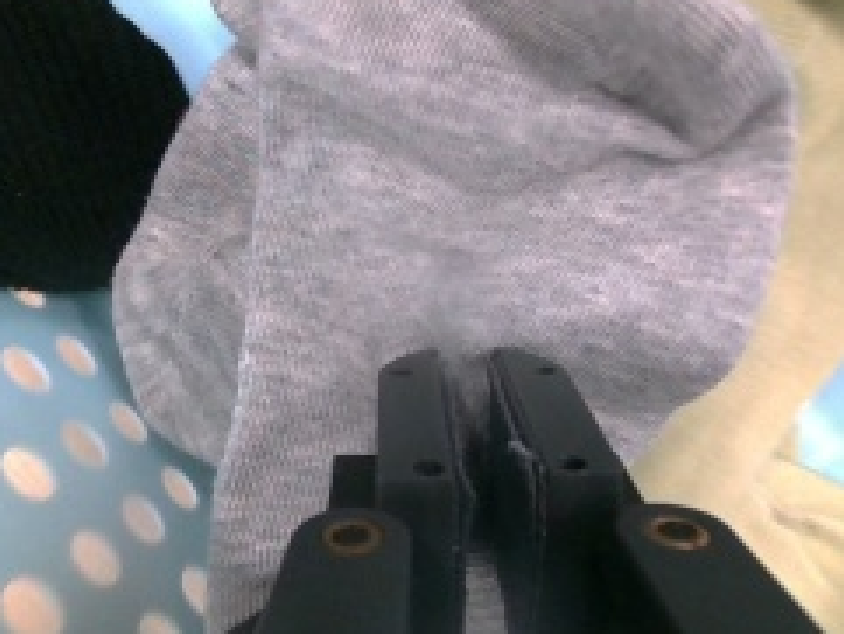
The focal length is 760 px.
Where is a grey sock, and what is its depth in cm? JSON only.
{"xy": [467, 141], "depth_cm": 10.5}
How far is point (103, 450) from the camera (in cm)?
12.6
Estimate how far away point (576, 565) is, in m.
0.08
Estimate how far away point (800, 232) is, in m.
0.14
